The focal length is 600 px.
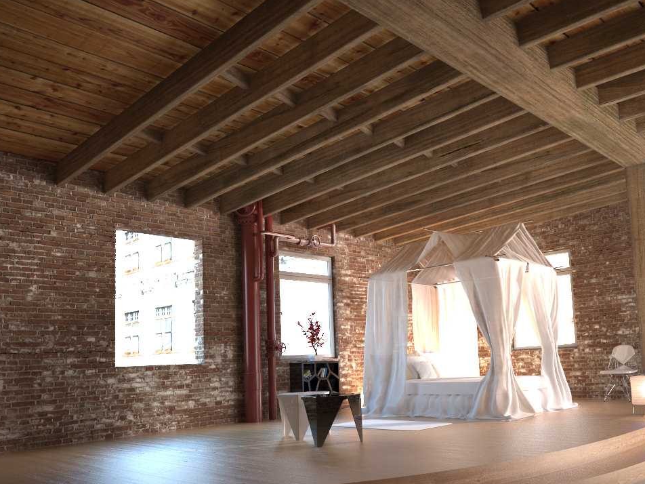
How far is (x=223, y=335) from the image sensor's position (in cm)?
878

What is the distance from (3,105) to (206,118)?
1.92m

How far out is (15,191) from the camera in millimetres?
7200

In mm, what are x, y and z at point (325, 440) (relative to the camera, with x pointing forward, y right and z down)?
(6192, 37, 2100)

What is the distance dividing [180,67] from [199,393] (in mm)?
4597

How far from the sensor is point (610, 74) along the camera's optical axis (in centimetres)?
569

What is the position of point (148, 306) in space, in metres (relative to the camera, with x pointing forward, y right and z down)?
(31.41, -8.99, 3.35)

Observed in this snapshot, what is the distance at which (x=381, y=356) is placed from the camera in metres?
8.77

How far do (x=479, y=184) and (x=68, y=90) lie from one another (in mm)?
5406

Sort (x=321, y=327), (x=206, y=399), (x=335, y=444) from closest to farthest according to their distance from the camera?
(x=335, y=444) → (x=206, y=399) → (x=321, y=327)

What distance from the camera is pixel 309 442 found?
6.05 meters

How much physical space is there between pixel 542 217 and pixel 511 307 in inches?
148

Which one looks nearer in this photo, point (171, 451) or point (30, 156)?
point (171, 451)

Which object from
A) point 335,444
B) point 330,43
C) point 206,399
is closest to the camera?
point 330,43

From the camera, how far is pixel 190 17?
194 inches

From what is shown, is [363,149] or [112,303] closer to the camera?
[363,149]

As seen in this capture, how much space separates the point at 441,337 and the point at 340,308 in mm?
1860

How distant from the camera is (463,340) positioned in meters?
9.91

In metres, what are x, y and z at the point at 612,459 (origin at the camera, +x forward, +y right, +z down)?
(5.10, 2.63, 1.95)

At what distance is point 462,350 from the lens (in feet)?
32.5

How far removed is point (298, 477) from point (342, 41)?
341 centimetres

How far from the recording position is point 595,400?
9.36 metres

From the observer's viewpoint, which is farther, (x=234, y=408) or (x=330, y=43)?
(x=234, y=408)
